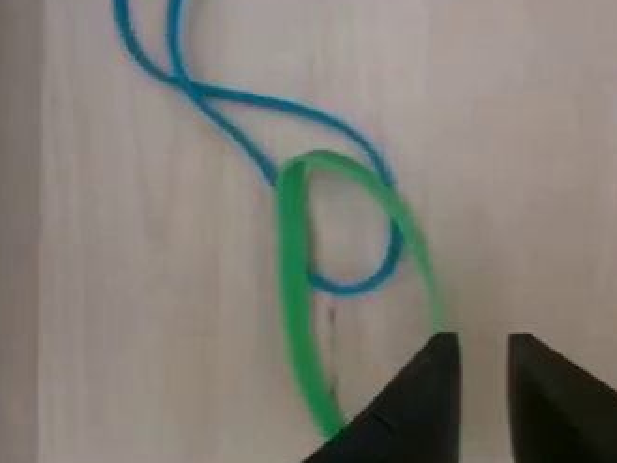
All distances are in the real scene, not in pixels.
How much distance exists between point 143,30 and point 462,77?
75 millimetres

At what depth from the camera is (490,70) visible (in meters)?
0.123

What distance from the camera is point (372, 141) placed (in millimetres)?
131

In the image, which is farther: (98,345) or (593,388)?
(98,345)

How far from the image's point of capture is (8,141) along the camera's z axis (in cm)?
16.0

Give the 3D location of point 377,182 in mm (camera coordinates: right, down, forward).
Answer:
(15, -10, 129)

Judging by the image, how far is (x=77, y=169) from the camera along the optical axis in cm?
15.4

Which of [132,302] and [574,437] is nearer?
[574,437]

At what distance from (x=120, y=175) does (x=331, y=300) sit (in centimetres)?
5.8

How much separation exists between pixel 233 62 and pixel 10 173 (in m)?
0.062

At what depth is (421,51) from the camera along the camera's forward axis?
12.8cm

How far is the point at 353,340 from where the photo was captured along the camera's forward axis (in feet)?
0.428

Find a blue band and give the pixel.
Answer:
[244, 92]

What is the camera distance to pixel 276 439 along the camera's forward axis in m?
0.135

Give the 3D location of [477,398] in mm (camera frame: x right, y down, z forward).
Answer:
(35, 35, 121)

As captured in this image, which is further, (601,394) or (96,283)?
(96,283)

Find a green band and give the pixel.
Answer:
(299, 297)

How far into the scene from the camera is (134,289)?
148 millimetres

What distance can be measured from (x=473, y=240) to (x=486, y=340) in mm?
21
